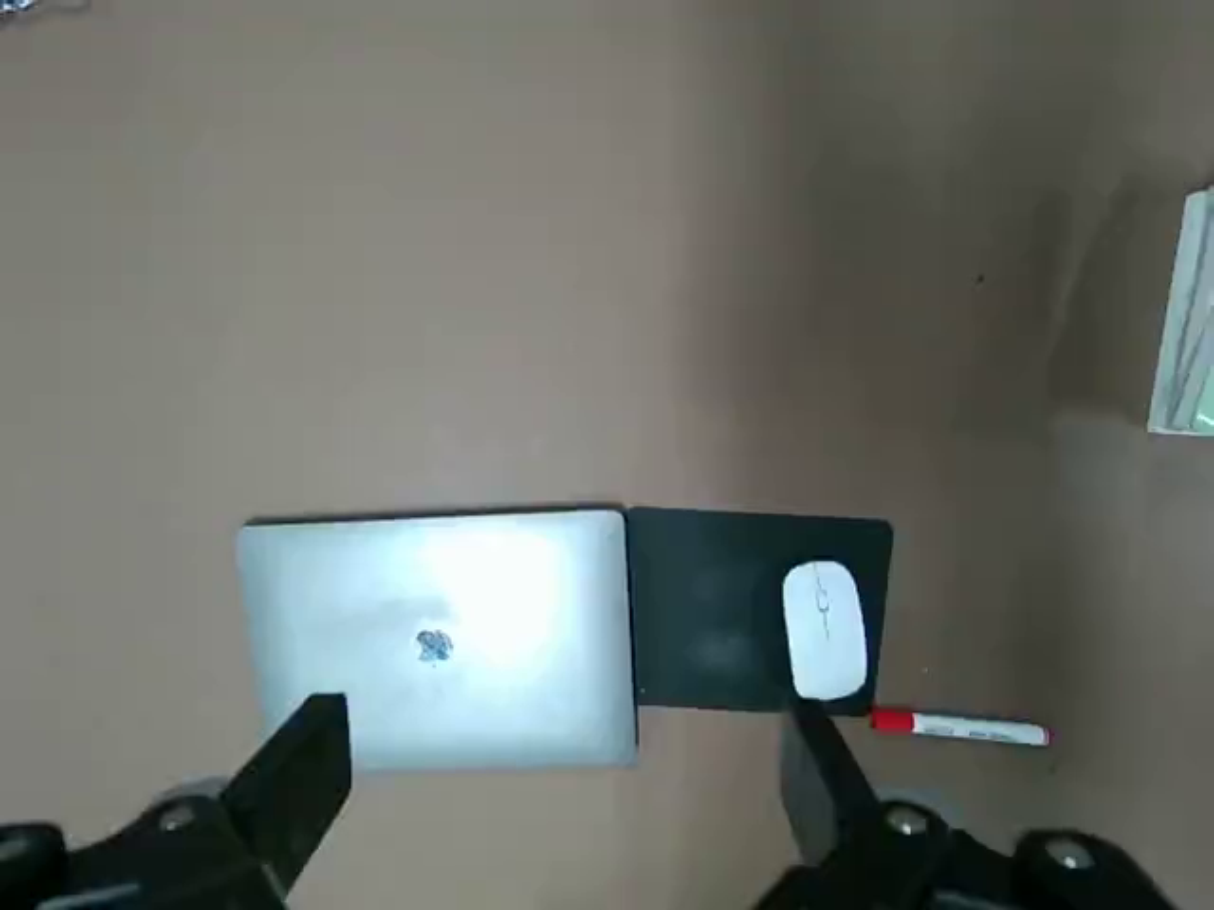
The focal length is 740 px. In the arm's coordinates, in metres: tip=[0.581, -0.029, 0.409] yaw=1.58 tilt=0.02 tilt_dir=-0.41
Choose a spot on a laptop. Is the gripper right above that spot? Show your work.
Laptop: pixel (469, 634)
Going straight down, the gripper lands at: (612, 456)
Gap right in the image ~ -0.112 m
Gap up in the image ~ -0.140 m
Image right, in the arm's axes = (cos(yaw), sin(yaw)) = (cos(1.58), sin(1.58)) = (-0.009, 1.000)
Image up, in the arm's axes = (-sin(yaw), cos(yaw)) = (-1.000, -0.009)
Move = gap right * image right + gap up * image up = -0.112 * (-0.009, 1.000) + (-0.140) * (-1.000, -0.009) = (0.141, -0.111) m
Goal = tip + move = (0.581, -0.029) + (0.141, -0.111) = (0.722, -0.140) m
Distance to move = sqrt(0.141**2 + (-0.111)**2) = 0.179 m
Lined up (within 0.02 m)? 0.179 >= 0.02, so no
